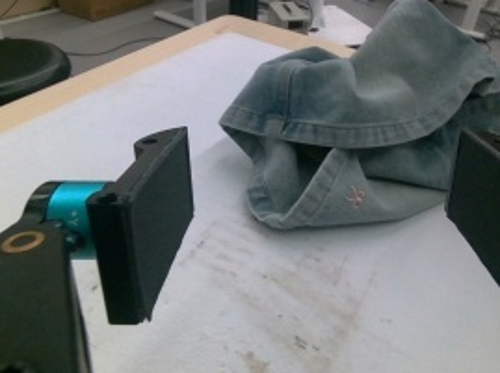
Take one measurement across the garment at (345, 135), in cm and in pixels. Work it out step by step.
Real size ≈ 24.1 cm
Endpoints: (249, 182), (497, 63)
Size in the image = √((497 − 249)² + (182 − 63)²) = 275 px
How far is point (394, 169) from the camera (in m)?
0.342
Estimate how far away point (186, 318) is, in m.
0.253
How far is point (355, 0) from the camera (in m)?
3.030
